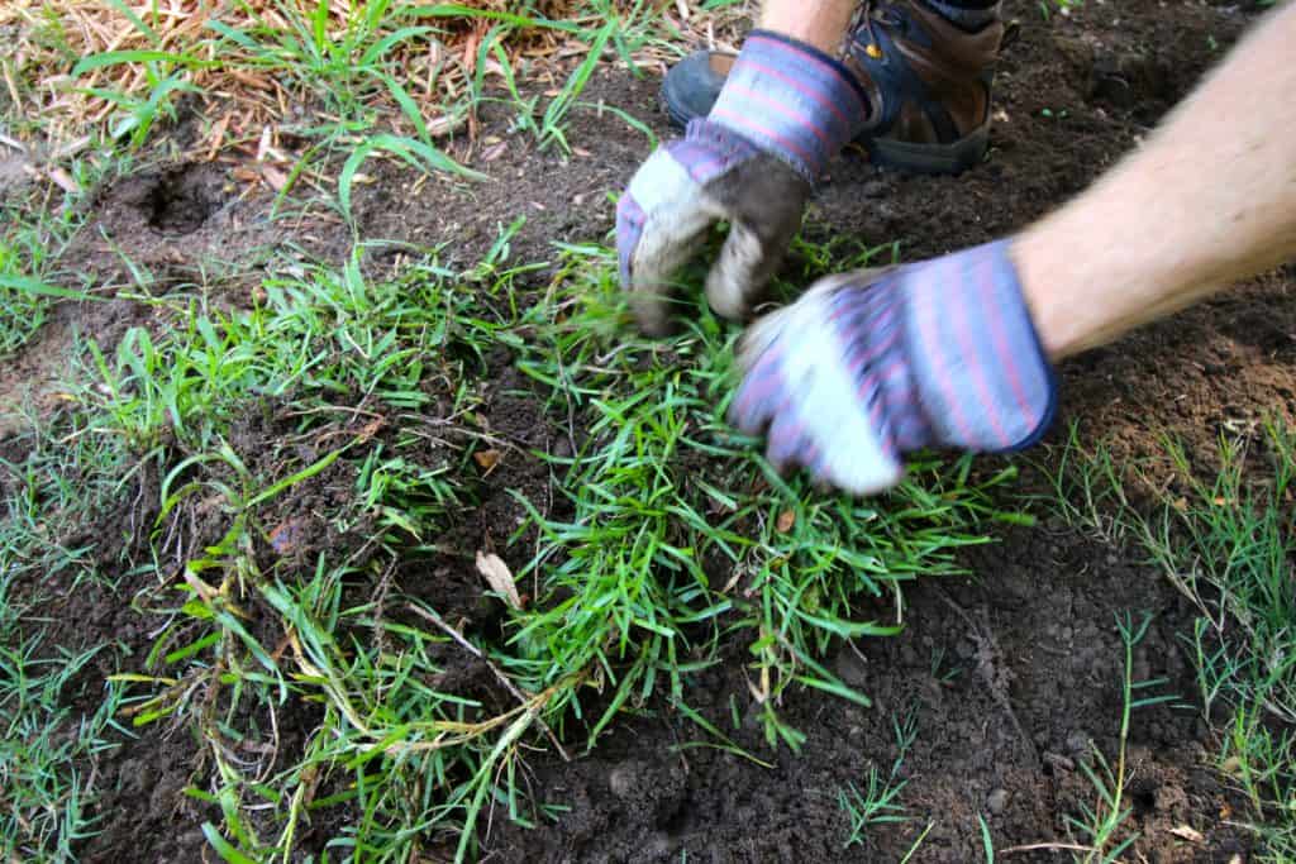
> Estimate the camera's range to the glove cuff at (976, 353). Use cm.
61.6 cm
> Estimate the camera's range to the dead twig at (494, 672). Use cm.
68.7 cm
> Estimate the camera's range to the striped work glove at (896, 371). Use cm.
63.3 cm
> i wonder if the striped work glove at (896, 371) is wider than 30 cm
Nope
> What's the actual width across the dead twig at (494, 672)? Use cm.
0.5 cm
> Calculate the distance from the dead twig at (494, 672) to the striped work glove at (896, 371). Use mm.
311 mm
